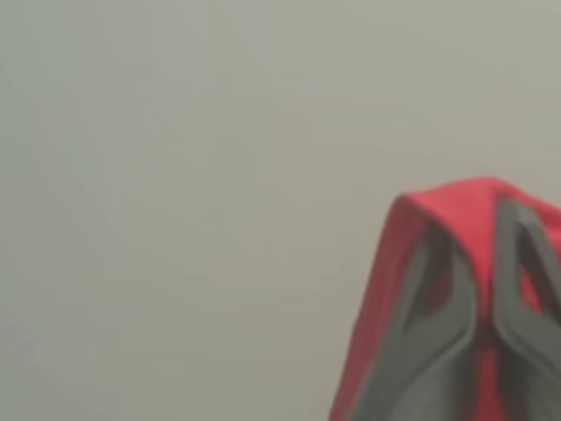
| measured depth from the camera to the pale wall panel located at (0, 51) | 14 inches. |
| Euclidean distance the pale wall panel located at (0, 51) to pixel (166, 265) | 5 inches. |
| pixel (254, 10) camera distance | 14 inches. |
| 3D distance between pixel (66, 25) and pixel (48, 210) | 3 inches. |
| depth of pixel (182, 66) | 14 inches. |
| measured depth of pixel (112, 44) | 14 inches. |
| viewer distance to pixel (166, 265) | 15 inches. |
